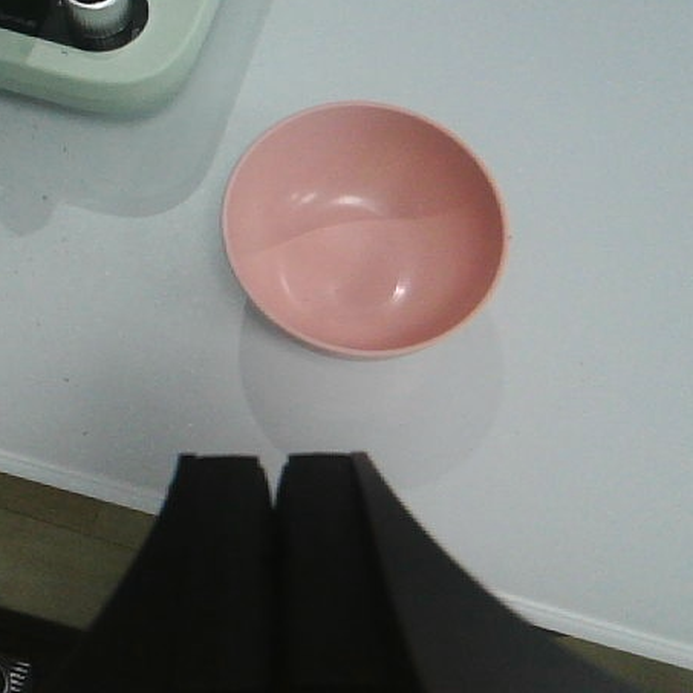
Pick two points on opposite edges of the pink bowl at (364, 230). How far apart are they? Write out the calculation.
Actual size ≈ 13.2 cm
Edges: (289, 118), (435, 337)
Size in the image = √((435 - 289)² + (337 - 118)²) = 263 px
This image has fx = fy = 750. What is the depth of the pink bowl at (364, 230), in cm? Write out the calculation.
Depth = focal length · actual size / size in the image = 750 · 13.2 / 263 = 37.6 cm
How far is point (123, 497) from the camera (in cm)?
36.1
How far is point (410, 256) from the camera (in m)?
0.39
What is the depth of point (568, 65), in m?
0.47
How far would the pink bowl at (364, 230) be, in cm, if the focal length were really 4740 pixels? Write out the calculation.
Depth = focal length · actual size / size in the image = 4740 · 13.2 / 263 = 237.9 cm
